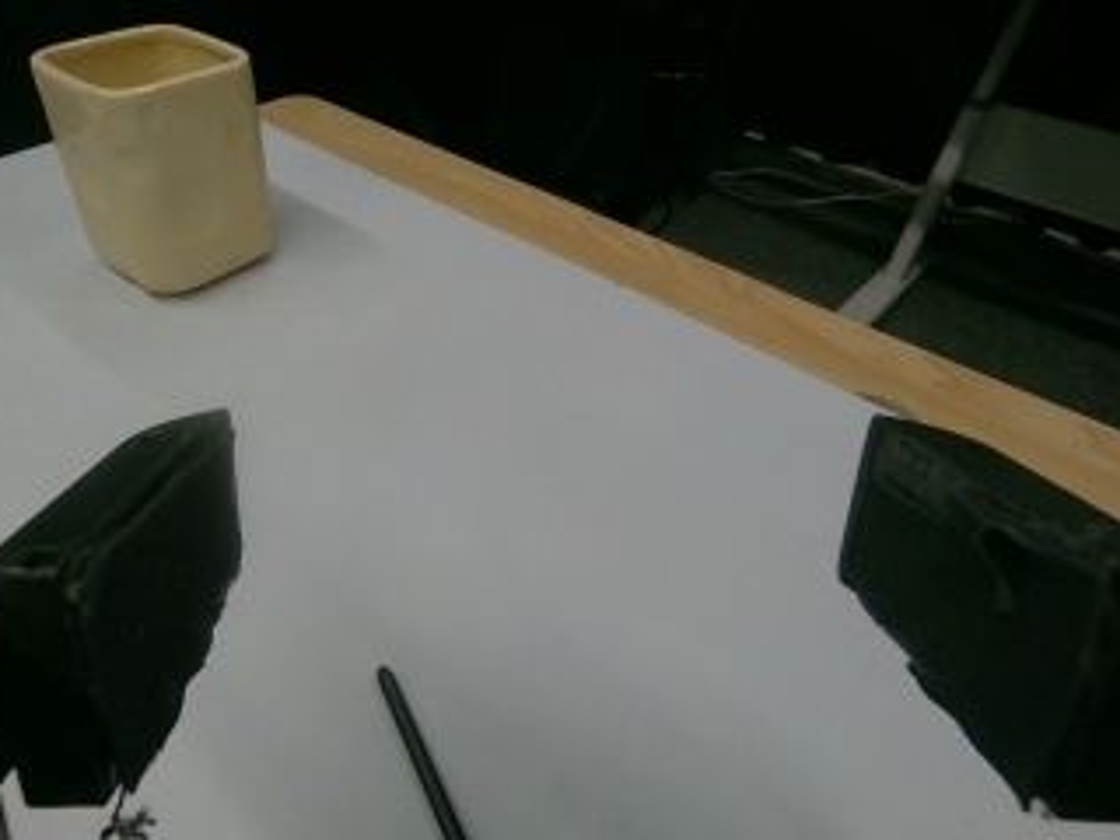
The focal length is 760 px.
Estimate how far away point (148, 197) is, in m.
0.358
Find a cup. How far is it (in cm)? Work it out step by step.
Position in the image: (162, 232)
Edges: (67, 181), (260, 133)
Size in pixels = √((260 - 67)² + (181 - 133)²) = 199 px
Real size ≈ 10.1 cm
Distance = focal length × real size / size in pixels = 760 × 10.1 / 199 = 38.6 cm
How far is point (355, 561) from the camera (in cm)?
28.6
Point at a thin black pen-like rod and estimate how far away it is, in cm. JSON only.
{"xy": [418, 747], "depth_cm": 23.4}
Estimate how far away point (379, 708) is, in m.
0.244
